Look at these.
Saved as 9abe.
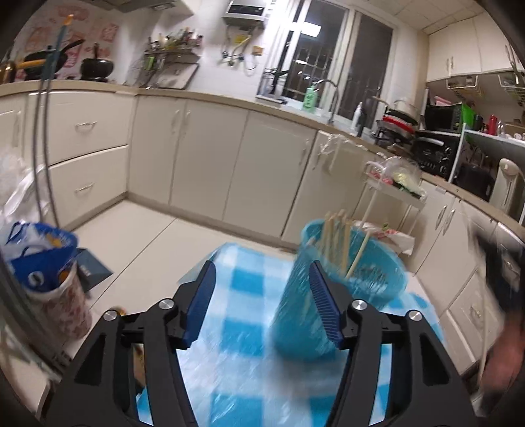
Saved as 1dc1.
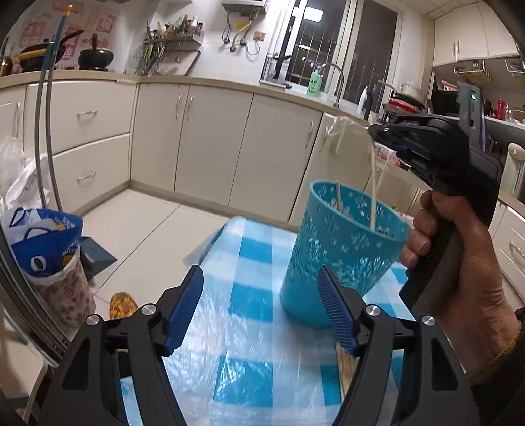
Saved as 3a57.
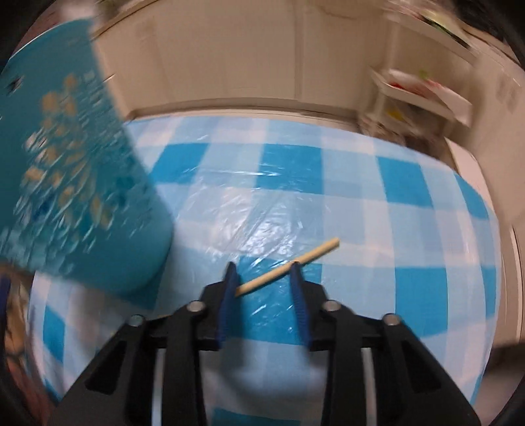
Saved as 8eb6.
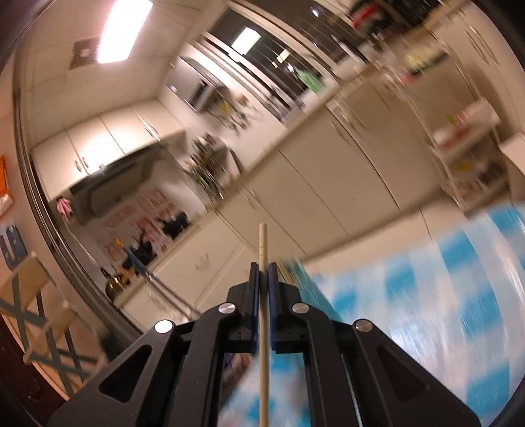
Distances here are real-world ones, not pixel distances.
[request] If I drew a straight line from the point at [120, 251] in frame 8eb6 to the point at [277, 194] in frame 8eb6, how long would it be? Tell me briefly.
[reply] Just about 142.8 cm.
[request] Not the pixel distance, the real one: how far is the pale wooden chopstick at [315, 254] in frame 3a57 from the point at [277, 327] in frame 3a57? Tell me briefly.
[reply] 5.6 cm or so.
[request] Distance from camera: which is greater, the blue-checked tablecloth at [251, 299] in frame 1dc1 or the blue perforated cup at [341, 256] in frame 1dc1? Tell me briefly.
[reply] The blue-checked tablecloth lies farther out.
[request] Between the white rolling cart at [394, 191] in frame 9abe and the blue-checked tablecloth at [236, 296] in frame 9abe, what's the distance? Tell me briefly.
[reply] About 89.2 cm, straight-line.
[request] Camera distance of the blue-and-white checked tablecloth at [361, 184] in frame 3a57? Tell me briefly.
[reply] I'd say 16.2 cm.
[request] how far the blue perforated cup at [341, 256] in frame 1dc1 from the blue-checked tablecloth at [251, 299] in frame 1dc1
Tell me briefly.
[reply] Estimated: 14.2 cm.
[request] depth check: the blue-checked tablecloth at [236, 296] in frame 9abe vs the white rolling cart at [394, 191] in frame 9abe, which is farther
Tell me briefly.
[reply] That's the white rolling cart.
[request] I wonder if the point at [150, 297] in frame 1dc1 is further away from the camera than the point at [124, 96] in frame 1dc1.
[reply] No.
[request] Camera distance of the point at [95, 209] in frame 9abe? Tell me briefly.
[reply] About 95.5 cm.
